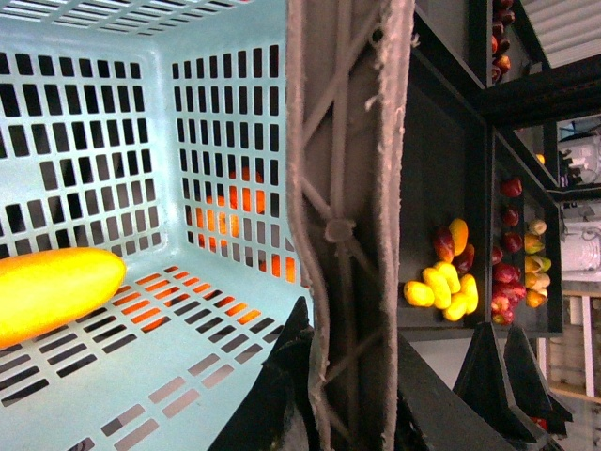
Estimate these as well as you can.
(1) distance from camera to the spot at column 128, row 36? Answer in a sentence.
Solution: The depth is 28.7 cm.
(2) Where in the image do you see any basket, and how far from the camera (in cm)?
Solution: column 216, row 122, 30.6 cm
